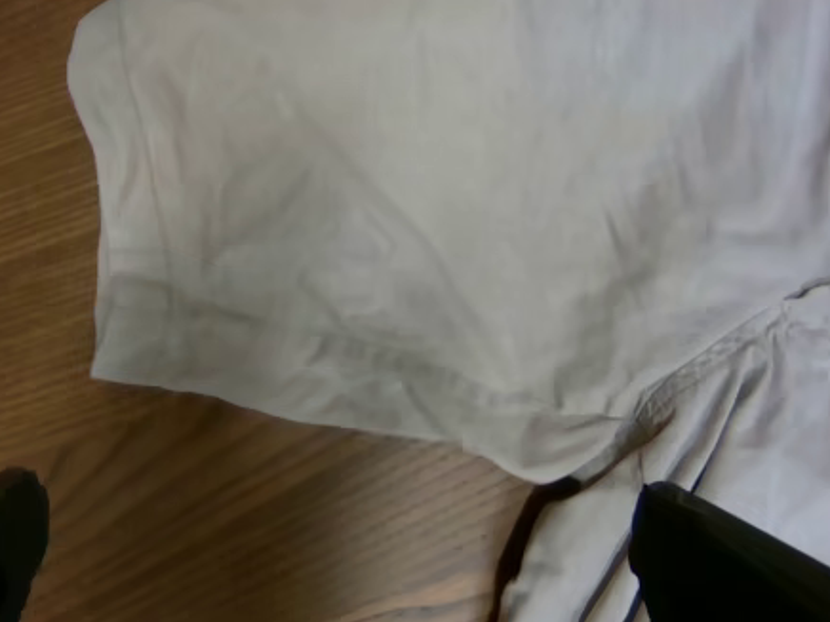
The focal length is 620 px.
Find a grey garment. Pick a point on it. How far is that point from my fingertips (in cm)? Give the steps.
Where the fingertips would meet: pixel (337, 503), depth ~ 9.5 cm
Grey garment: pixel (495, 166), depth ~ 29.2 cm
Forward = object depth - fingertip depth = 29.2 - 9.5 = 19.7 cm
Right of the fingertips ~ 7.3 cm
Down from the fingertips ~ -9.0 cm
Distance = sqrt(forward**2 + right**2 + down**2) = sqrt(19.7**2 + 7.3**2 + (-9.0)**2) = 22.9 cm
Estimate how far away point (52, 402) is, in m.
0.288
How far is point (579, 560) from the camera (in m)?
0.294
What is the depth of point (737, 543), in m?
0.072
